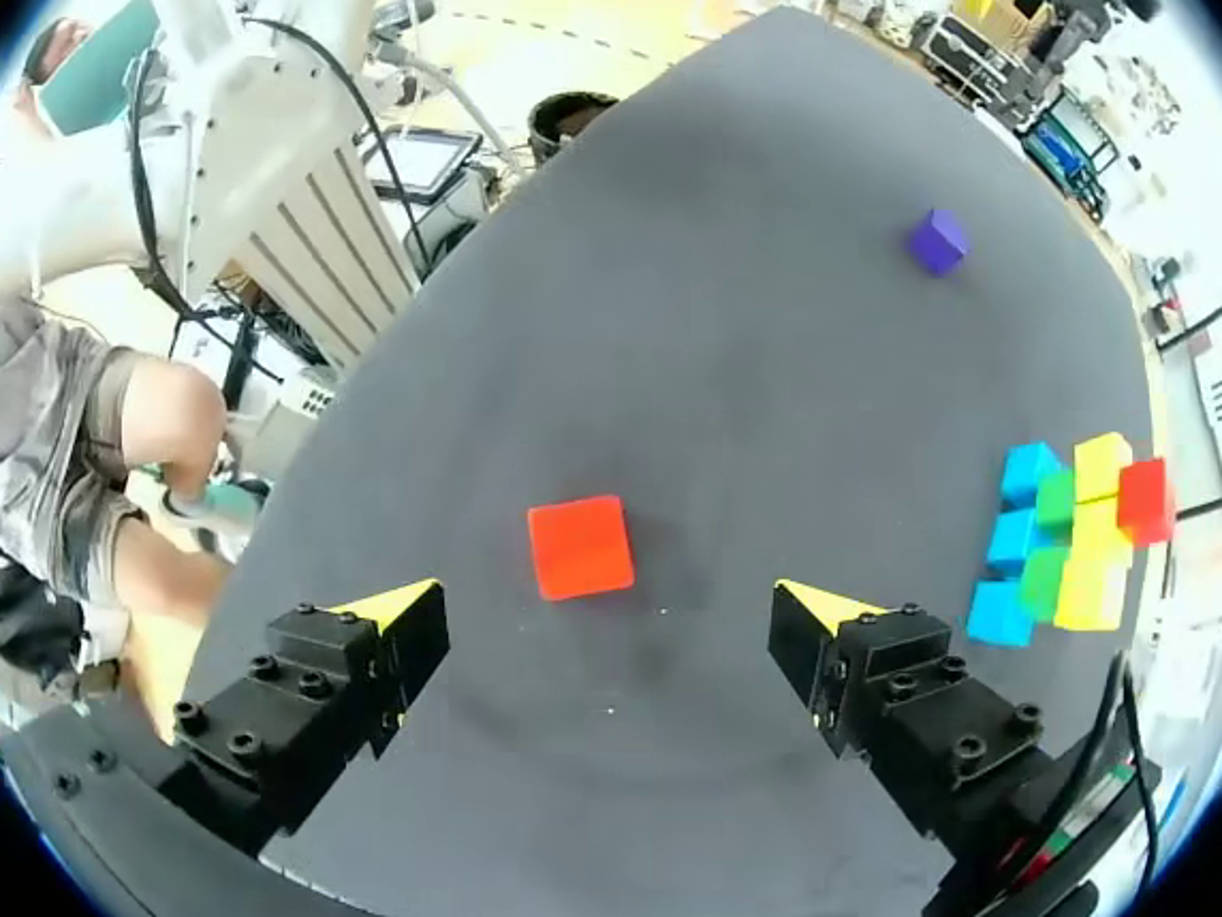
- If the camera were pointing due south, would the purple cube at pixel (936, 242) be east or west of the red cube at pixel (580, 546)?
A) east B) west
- B
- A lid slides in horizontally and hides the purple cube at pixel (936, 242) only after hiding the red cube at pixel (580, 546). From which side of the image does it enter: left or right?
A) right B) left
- B
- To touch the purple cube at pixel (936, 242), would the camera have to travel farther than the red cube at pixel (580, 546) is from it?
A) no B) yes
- B
